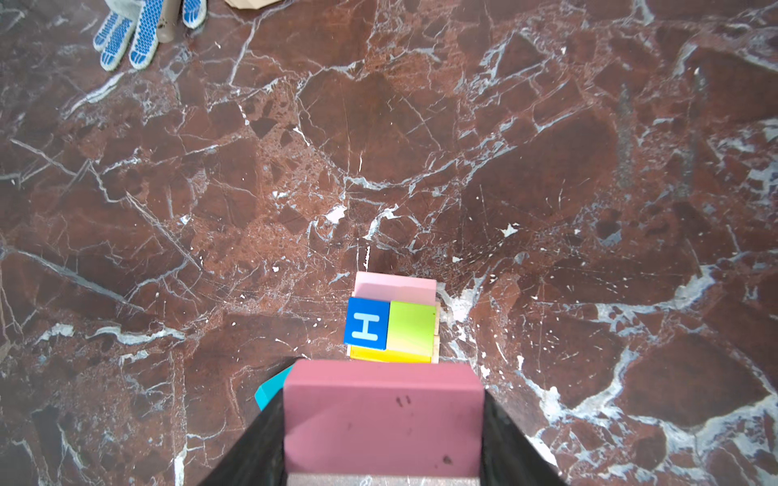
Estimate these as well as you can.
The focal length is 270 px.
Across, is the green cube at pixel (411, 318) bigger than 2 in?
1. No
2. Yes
1

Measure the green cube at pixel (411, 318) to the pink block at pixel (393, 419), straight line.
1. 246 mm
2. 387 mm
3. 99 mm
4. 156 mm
3

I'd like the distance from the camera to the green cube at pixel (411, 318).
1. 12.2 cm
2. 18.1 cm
2

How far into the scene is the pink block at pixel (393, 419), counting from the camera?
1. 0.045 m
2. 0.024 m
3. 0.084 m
3

